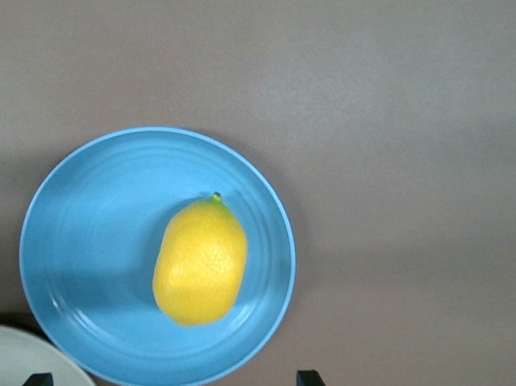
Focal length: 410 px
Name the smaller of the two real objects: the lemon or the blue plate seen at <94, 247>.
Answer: The lemon.
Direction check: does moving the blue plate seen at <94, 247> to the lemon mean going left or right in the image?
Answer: Right.
